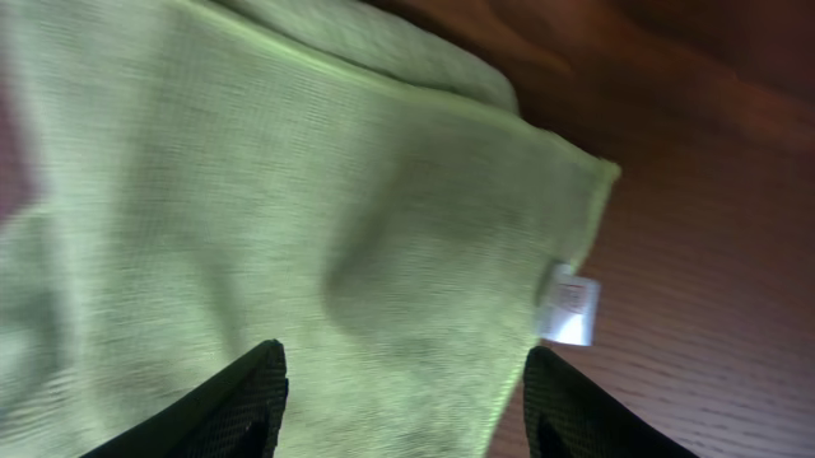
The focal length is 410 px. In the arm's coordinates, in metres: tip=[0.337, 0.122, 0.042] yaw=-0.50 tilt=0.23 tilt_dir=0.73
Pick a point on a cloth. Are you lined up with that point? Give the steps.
Cloth: pixel (310, 195)
Where the gripper would land: (392, 291)
Error right in the image ~ -0.027 m
Error up in the image ~ 0.035 m
Image right, in the arm's axes = (cos(yaw), sin(yaw)) = (cos(-0.50), sin(-0.50)) = (0.878, -0.479)
Image up, in the arm's axes = (-sin(yaw), cos(yaw)) = (0.479, 0.878)
Move = error right * image right + error up * image up = -0.027 * (0.878, -0.479) + 0.035 * (0.479, 0.878) = (-0.007, 0.044) m
Target = tip + move = (0.337, 0.122) + (-0.007, 0.044) = (0.330, 0.166) m
Distance to move = sqrt((-0.007)**2 + 0.044**2) = 0.045 m
Lined up (within 0.02 m)? 0.045 >= 0.02, so no
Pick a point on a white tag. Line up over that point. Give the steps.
White tag: pixel (567, 311)
Where the gripper would land: (392, 291)
Error right in the image ~ 0.065 m
Error up in the image ~ -0.009 m
Image right, in the arm's axes = (cos(yaw), sin(yaw)) = (cos(-0.50), sin(-0.50)) = (0.878, -0.479)
Image up, in the arm's axes = (-sin(yaw), cos(yaw)) = (0.479, 0.878)
Move = error right * image right + error up * image up = 0.065 * (0.878, -0.479) + (-0.009) * (0.479, 0.878) = (0.053, -0.039) m
Target = tip + move = (0.337, 0.122) + (0.053, -0.039) = (0.390, 0.083) m
Distance to move = sqrt(0.053**2 + (-0.039)**2) = 0.066 m
Lined up before moving (within 0.02 m)? 0.066 >= 0.02, so no
